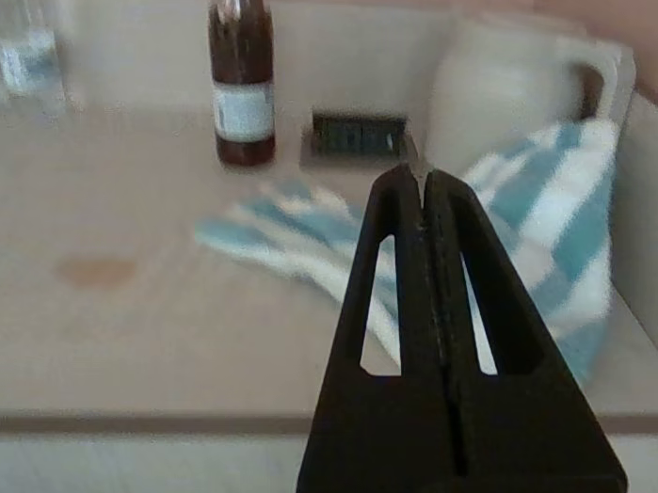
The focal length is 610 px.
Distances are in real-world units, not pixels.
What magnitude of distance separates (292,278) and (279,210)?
100 millimetres

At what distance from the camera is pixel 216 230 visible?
0.551 metres

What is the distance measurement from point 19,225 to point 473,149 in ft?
1.338

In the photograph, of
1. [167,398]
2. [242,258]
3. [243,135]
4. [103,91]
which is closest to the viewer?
[167,398]

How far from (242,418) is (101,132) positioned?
19.28 inches

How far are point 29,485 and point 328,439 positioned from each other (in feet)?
1.294

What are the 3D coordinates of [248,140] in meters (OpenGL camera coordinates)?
(-0.086, 0.114, -0.646)

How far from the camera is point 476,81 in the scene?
20.10 inches

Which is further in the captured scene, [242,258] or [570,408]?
[242,258]

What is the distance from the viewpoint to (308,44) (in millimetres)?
774

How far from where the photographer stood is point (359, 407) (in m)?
0.079

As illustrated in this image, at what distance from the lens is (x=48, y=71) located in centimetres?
73.6

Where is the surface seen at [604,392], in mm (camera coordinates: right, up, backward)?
(186, -99, -398)

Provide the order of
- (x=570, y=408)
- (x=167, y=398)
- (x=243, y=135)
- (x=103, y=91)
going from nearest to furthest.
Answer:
(x=570, y=408), (x=167, y=398), (x=243, y=135), (x=103, y=91)

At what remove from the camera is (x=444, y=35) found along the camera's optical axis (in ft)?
2.503

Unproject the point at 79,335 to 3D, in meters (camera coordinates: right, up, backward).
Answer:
(-0.173, -0.061, -0.435)

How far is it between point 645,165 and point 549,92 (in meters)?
0.100

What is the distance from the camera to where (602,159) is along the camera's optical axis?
0.426 metres

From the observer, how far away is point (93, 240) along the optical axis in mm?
539

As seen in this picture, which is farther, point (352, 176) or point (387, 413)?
point (352, 176)

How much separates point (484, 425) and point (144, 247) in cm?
48.9

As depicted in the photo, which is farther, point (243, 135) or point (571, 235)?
point (243, 135)

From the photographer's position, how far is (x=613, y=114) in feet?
1.506
